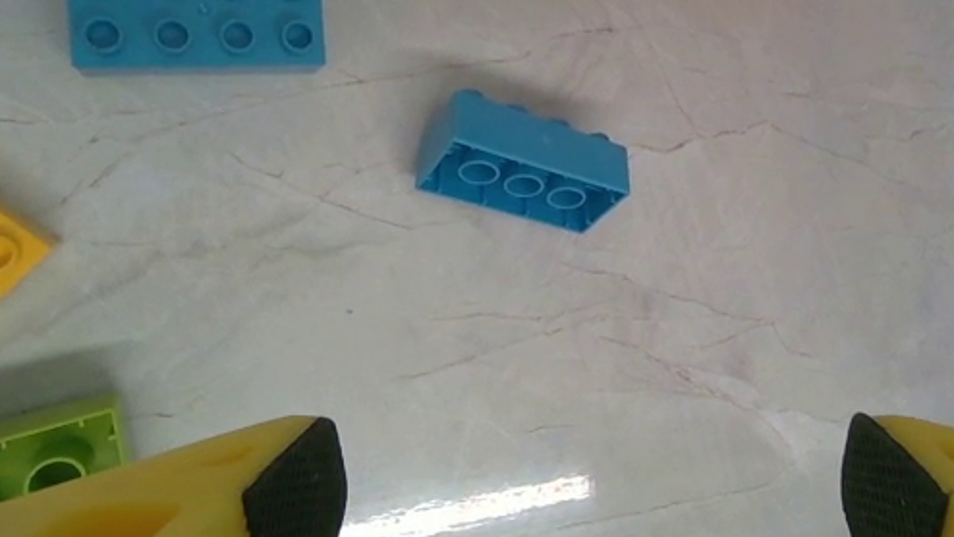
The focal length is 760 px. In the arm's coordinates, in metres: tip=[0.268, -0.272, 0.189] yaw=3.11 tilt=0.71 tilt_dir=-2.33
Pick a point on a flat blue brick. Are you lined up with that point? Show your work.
Flat blue brick: at (196, 6)
Where the gripper would land if lowered vertically: (323, 309)
Error right in the picture ≈ -0.039 m
Error up in the picture ≈ 0.088 m
Picture right, in the arm's axes = (cos(yaw), sin(yaw)) = (cos(3.11), sin(3.11)) = (-1.000, 0.032)
Picture up, in the arm's axes = (-sin(yaw), cos(yaw)) = (-0.032, -1.000)
Move = error right × picture right + error up × picture up = -0.039 × (-1.000, 0.032) + 0.088 × (-0.032, -1.000) = (0.036, -0.089) m
Target = tip + move = (0.268, -0.272) + (0.036, -0.089) = (0.304, -0.361) m
Length of the move = √(0.036² + (-0.089)²) = 0.096 m
Lined up (within 0.02 m)? 0.096 ≥ 0.02, so no
